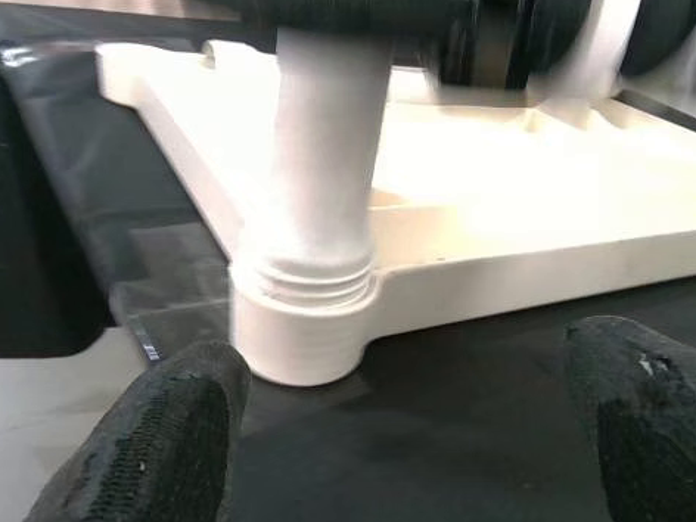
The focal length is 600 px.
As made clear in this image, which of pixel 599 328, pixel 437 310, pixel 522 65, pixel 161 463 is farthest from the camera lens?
pixel 437 310

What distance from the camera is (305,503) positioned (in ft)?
0.596

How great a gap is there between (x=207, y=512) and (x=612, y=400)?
57 millimetres

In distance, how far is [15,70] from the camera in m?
0.444

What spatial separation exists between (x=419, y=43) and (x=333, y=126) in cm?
4.2

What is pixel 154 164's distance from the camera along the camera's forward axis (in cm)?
35.6

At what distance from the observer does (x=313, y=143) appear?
178mm

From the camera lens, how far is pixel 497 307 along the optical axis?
0.891 feet

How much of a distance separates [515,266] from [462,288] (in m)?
0.027

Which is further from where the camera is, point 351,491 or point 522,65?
point 351,491

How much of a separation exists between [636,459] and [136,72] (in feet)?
1.291

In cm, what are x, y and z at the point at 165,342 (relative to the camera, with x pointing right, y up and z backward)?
(-7.0, -3.2, -23.0)

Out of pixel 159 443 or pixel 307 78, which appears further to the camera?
pixel 307 78

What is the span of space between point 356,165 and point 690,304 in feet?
0.785

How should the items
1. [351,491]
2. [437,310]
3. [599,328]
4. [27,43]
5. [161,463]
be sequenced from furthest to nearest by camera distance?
[27,43] > [437,310] > [351,491] > [599,328] > [161,463]

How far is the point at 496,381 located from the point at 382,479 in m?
0.075

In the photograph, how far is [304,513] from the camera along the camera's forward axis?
7.03 inches

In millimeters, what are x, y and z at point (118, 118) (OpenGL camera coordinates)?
(-153, 95, -404)

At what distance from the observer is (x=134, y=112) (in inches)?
16.34

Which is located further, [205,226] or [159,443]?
[205,226]

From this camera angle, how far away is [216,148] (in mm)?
310

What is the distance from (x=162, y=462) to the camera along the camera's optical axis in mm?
68

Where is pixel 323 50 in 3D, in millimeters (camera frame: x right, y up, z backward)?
(-6, 54, -156)
